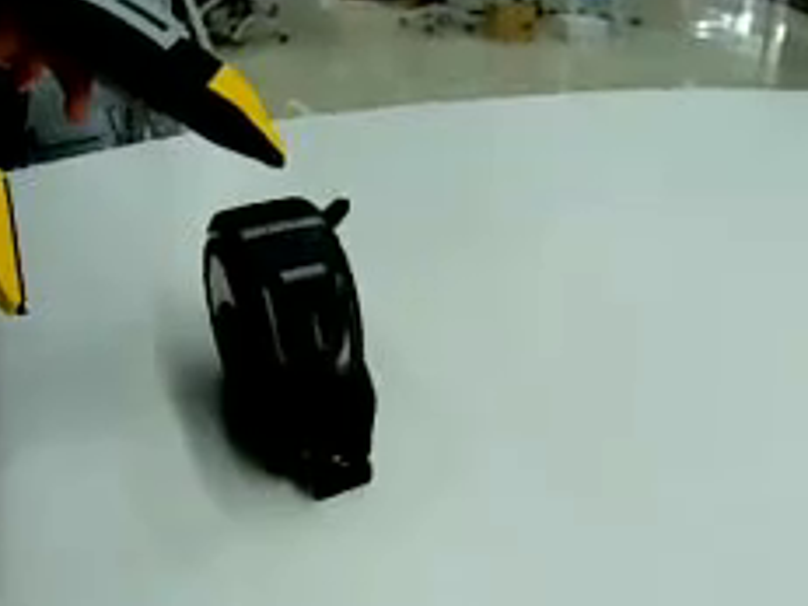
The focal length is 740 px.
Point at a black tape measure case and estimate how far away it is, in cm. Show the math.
Pixel: (281, 281)
Endpoints: (268, 205), (313, 495)
Span in the image = sqrt((313 - 268)^2 + (495 - 205)^2) = 293 px
True span ≈ 10.8 cm
Distance from the camera = focal length * true span / span in the image = 740 * 10.8 / 293 = 27.3 cm
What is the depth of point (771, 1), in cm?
469.1
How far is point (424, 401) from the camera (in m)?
0.314
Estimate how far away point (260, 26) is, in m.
4.321
